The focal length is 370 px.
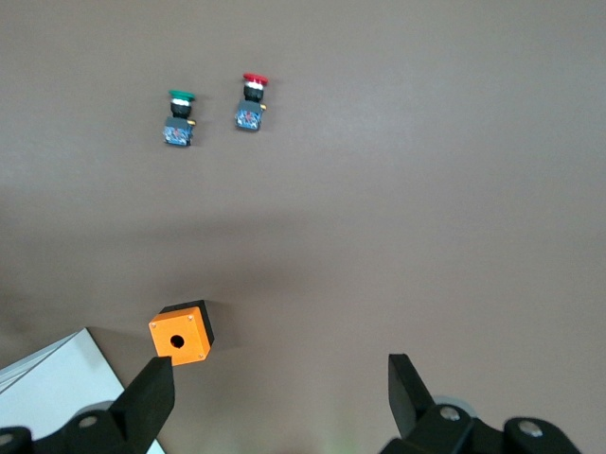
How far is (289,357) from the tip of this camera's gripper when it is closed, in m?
0.507

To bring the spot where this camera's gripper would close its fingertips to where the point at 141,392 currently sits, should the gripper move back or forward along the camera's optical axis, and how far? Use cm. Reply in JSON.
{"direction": "back", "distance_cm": 4.2}

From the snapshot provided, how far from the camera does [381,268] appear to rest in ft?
2.012

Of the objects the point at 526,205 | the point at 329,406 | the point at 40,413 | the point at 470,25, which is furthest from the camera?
the point at 329,406

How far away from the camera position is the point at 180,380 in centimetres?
64.9

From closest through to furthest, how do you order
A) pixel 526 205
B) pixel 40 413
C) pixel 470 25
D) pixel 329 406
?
pixel 40 413 → pixel 470 25 → pixel 526 205 → pixel 329 406

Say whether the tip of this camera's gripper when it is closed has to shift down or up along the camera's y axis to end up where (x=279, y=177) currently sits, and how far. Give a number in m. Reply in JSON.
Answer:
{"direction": "up", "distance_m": 0.141}

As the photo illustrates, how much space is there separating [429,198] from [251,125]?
30.4 cm

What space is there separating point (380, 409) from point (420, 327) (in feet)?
0.562

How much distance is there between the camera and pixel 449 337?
636 millimetres

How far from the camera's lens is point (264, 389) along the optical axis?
2.141 ft

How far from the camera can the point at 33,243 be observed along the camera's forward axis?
601mm

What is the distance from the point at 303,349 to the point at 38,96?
58.8 centimetres

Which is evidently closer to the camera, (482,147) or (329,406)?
(482,147)

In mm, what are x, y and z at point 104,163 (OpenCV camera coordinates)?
(-320, -104, 580)

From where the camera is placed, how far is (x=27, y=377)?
1.573 feet

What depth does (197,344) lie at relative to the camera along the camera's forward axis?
1.867ft

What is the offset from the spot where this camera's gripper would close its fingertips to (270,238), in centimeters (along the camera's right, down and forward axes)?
(-4.7, -4.3, 44.0)

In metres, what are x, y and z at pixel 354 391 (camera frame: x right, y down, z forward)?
(0.088, 0.292, 0.654)

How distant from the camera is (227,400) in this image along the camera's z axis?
657mm

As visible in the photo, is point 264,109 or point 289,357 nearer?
point 264,109

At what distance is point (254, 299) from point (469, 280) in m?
0.365

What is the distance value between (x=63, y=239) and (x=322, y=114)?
47.0 centimetres

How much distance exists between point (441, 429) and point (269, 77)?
0.550 metres

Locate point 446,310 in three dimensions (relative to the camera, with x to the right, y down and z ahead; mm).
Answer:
(243, 141, 627)

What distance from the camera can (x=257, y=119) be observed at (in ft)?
1.791
